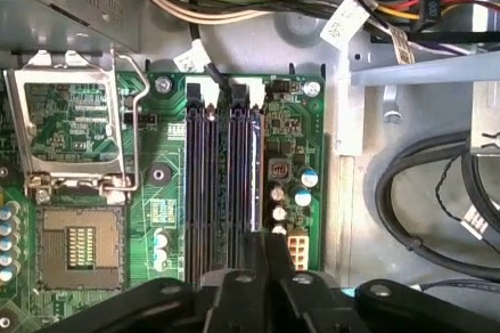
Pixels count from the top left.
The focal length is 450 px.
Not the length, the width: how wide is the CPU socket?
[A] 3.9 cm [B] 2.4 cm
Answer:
[A] 3.9 cm
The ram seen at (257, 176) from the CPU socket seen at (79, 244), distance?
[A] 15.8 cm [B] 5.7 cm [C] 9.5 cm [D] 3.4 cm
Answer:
[C] 9.5 cm
